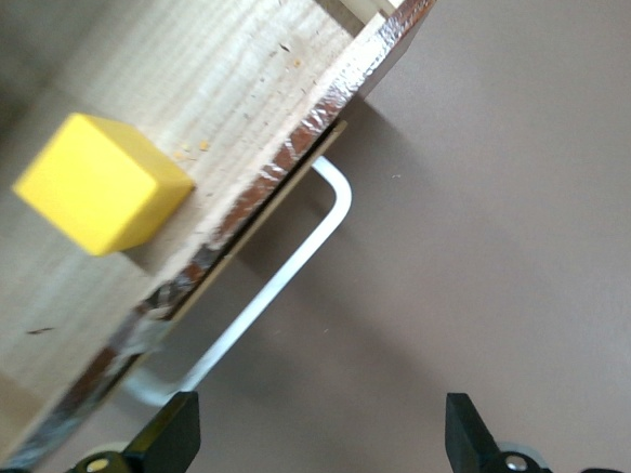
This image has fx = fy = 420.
Query: For the TCP to reach the yellow block, what translation is needed in the TCP frame? Use a full sentence.
Result: The arm brings its fingertips to the yellow block by translating the gripper 107 mm left, 90 mm up and 39 mm forward.
